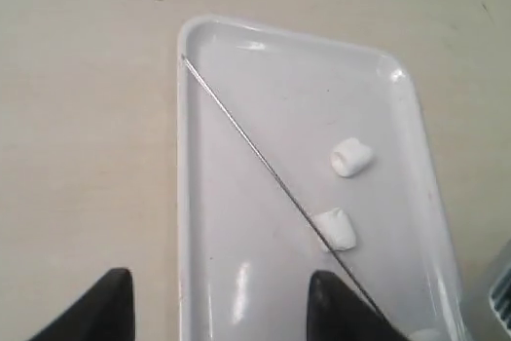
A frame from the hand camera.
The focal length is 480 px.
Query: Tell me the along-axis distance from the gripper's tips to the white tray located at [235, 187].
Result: Approximately 7.4 inches.
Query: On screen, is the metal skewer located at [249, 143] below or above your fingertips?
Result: Above.
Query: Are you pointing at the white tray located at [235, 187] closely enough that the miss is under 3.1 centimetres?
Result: No.
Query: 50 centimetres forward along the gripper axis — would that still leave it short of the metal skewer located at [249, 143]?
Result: No.
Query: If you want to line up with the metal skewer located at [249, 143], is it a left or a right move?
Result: Right.
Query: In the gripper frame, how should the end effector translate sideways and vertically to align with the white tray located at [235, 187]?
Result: 0.4 inches to the right; 1.8 inches down.
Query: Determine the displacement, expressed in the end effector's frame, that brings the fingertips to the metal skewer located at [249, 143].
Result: 0.8 inches to the right; 0.9 inches down; 8.4 inches forward.
